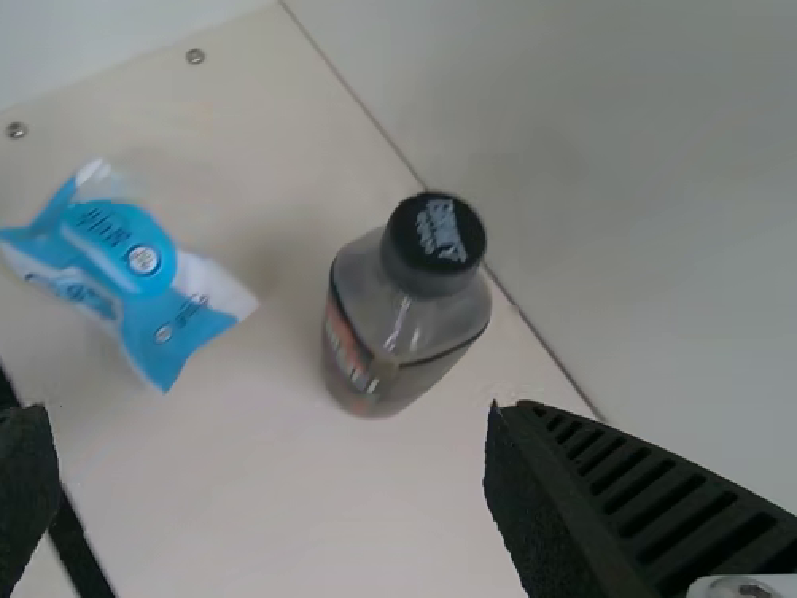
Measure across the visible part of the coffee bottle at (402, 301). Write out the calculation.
Actual size ≈ 7.3 cm
Endpoints: (354, 239), (452, 365)
Size in pixels = √((452 - 354)² + (365 - 239)²) = 160 px
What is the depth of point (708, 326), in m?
0.303
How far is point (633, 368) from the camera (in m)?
0.358
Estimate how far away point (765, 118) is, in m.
0.235
